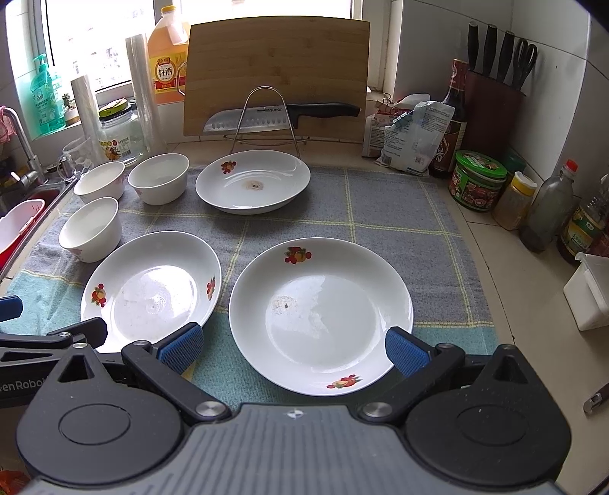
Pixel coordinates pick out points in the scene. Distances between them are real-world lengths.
- spatial distance the point at (436, 167) to the point at (180, 168): 48.1 centimeters
- the knife block near (495, 84) to the point at (109, 248) dist: 69.4 centimeters
- sensor-to-knife block near (495, 84) distance: 34.0 centimeters
- distant one of the point at (408, 359), the point at (284, 248): the point at (284, 248)
